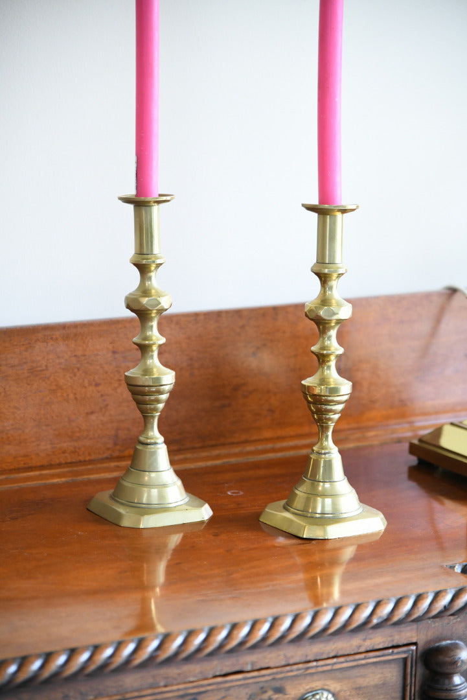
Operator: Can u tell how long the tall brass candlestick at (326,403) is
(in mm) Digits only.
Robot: 280
